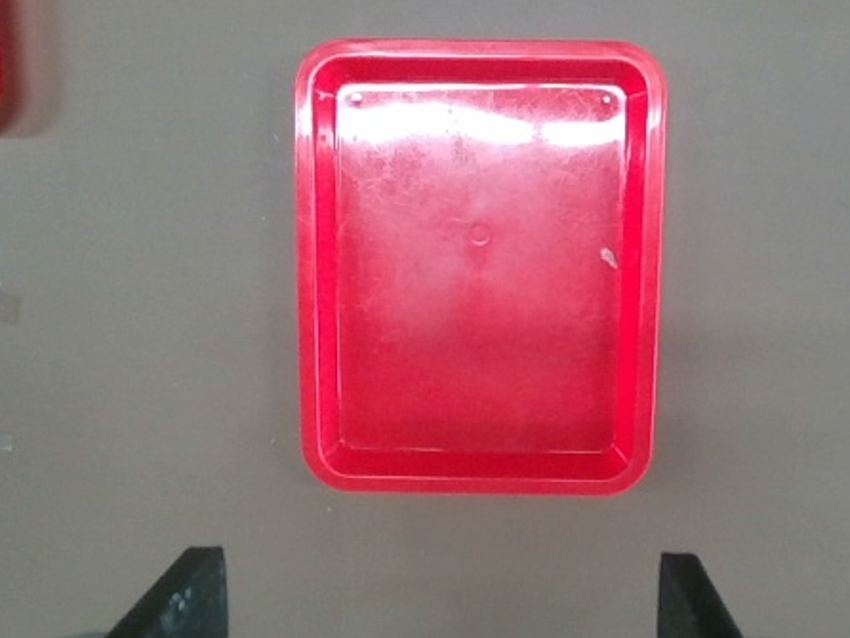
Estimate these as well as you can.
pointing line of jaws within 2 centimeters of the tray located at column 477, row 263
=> no
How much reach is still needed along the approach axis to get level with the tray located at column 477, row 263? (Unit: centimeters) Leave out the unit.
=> 41.1
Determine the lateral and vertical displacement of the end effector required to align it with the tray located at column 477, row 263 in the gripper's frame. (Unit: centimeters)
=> left 0.1, up 4.0
